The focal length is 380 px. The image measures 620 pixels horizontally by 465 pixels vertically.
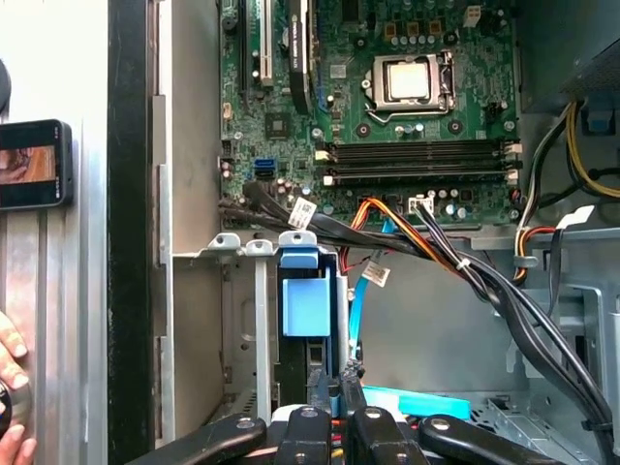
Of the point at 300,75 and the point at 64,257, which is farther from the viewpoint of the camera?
the point at 64,257

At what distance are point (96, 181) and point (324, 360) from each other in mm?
284

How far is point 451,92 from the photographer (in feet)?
1.021

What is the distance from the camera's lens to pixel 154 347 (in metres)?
0.165

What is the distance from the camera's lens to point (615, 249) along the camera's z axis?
203 mm

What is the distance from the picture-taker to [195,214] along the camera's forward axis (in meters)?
0.260

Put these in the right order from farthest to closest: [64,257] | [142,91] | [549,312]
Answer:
[64,257] → [549,312] → [142,91]

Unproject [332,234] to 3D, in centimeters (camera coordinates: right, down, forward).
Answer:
(1.5, -0.1, 25.3)

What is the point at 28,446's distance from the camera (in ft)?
1.094

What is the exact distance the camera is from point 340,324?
18.4cm

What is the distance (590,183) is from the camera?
10.69 inches

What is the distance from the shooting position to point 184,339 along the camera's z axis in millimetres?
240

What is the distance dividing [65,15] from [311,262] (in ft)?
1.205

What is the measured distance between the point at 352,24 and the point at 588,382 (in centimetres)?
30.4

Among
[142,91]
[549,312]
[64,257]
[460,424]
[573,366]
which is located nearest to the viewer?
[460,424]

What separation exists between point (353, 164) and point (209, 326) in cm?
17.0

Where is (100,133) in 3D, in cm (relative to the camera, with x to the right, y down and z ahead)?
(-19.2, -9.5, 34.8)

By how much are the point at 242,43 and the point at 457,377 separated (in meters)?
0.336

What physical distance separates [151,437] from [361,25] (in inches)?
12.89

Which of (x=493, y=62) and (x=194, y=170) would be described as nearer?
(x=194, y=170)

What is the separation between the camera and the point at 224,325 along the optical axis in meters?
0.330

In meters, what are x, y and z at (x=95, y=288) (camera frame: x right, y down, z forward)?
(-0.194, 0.046, 0.344)

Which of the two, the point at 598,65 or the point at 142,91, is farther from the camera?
the point at 598,65
